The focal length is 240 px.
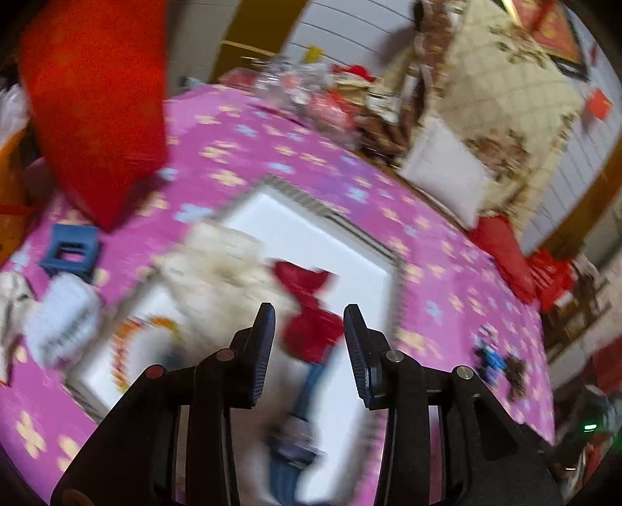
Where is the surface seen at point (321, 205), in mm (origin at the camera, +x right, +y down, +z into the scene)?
(18, -66, 313)

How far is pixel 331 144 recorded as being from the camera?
590mm

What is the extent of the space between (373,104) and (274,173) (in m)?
0.62

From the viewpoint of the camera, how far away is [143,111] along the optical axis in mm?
137

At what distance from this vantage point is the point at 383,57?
0.73 metres

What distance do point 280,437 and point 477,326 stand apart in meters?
0.43

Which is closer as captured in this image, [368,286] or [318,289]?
[318,289]

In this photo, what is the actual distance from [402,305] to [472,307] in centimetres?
28.9

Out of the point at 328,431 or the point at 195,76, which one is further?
the point at 195,76

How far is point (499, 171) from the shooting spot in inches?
32.02

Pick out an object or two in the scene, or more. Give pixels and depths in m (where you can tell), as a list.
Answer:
- red bag (97,109)
- small blue box (72,249)
- pink flowered tablecloth (311,155): 0.490 m
- white tray (334,249): 0.319 m
- red bow (311,311): 0.218 m

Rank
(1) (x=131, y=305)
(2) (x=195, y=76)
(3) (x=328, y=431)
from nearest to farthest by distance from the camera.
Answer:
(1) (x=131, y=305) → (3) (x=328, y=431) → (2) (x=195, y=76)

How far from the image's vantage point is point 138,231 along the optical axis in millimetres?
206

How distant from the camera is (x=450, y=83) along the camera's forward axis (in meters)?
0.65

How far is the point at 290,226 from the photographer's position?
31.0 cm

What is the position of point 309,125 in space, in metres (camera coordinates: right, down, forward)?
(0.004, -0.377, 0.630)

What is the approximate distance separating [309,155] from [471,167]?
2.608ft

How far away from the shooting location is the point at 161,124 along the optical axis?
0.17 metres
